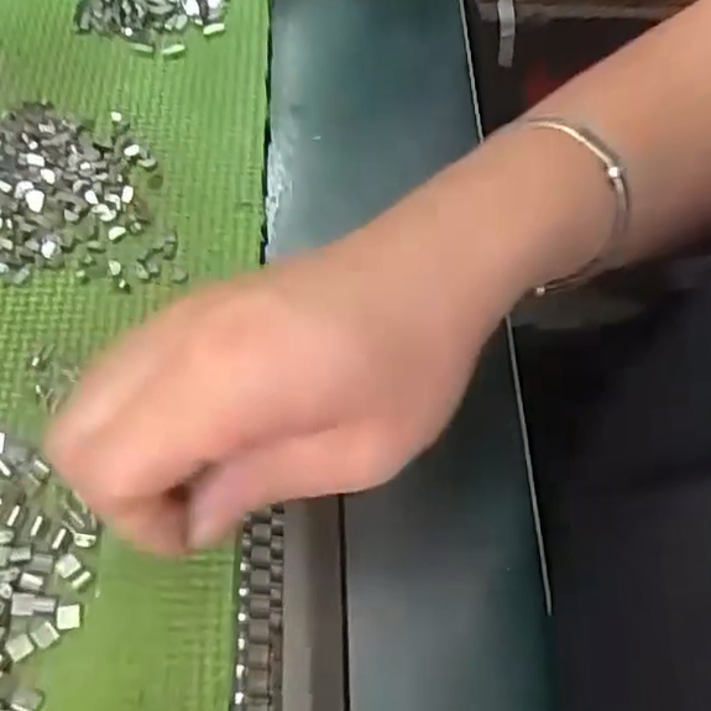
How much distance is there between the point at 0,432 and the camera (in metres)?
0.257

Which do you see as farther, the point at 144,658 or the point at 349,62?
the point at 349,62

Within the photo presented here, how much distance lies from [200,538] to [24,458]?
0.084 m

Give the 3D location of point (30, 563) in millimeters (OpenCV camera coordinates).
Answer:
(-99, 63, 238)

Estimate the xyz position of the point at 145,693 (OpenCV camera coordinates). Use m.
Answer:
(-0.060, 0.097, 0.223)

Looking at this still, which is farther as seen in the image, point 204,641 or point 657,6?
point 657,6

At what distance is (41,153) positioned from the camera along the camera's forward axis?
1.023 feet

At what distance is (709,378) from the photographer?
0.630 ft

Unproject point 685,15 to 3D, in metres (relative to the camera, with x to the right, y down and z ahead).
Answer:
(0.121, -0.125, 0.287)

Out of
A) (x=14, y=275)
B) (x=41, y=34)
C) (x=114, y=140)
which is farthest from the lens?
(x=41, y=34)

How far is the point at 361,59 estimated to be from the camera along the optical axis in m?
0.358

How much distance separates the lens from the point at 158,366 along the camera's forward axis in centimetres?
17.6

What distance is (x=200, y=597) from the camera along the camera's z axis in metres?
0.235

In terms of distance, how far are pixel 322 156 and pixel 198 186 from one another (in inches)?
2.25

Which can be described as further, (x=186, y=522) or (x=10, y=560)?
(x=10, y=560)

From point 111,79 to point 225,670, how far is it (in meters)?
0.248

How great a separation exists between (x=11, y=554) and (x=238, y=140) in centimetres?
18.2

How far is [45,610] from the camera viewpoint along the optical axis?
23.1cm

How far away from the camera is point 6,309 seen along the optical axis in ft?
0.932

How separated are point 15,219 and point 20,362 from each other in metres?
0.061

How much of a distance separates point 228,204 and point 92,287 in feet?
0.201

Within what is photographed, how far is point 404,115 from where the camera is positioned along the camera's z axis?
34.8cm

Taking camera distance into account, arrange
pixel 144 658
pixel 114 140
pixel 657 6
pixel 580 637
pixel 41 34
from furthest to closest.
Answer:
1. pixel 657 6
2. pixel 41 34
3. pixel 114 140
4. pixel 144 658
5. pixel 580 637
